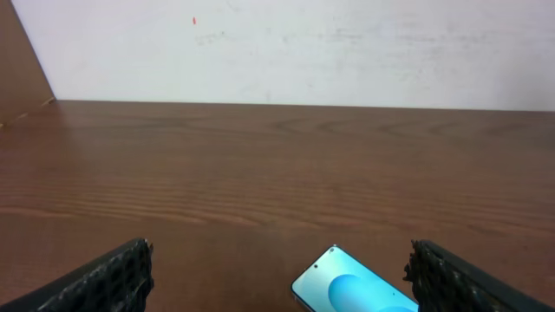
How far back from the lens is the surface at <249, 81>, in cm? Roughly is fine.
~59 centimeters
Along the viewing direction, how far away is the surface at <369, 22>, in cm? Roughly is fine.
~52 centimeters
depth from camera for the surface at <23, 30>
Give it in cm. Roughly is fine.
~56 centimeters
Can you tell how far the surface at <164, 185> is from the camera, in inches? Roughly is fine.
~15 inches
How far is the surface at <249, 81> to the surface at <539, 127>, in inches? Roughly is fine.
~23 inches
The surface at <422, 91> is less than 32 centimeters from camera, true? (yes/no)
no
